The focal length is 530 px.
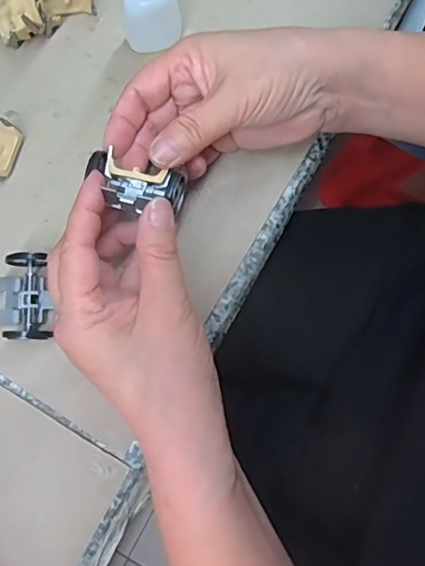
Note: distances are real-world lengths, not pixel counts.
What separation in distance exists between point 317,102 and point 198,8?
0.12 metres

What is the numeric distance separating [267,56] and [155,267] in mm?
119

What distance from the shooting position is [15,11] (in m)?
0.31

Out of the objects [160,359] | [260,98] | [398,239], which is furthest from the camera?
[398,239]

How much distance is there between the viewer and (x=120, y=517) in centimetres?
30.2

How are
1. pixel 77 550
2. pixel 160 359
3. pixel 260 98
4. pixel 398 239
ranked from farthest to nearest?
pixel 398 239, pixel 77 550, pixel 260 98, pixel 160 359

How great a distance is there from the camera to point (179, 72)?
27.3 centimetres

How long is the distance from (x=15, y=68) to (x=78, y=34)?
0.155ft

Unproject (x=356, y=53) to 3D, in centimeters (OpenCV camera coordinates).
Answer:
(7.5, -12.0, 27.0)

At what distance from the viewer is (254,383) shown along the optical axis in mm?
438

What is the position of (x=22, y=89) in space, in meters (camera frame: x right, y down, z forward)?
(-0.122, -0.124, 0.320)

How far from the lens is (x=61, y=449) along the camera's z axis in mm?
298

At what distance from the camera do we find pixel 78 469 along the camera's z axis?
0.975 feet

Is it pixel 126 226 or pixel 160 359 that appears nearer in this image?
pixel 160 359

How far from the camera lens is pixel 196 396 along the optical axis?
0.778 ft

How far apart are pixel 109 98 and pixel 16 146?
65 millimetres

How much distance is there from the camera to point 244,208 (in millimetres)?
315

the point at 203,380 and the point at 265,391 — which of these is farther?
the point at 265,391

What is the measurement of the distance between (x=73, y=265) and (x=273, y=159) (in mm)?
146

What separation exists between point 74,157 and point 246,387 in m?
0.23

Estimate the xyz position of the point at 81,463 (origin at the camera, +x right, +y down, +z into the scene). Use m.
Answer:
(-0.073, 0.100, 0.298)

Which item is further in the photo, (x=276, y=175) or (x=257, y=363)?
(x=257, y=363)

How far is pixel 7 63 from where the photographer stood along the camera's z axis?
1.052 ft
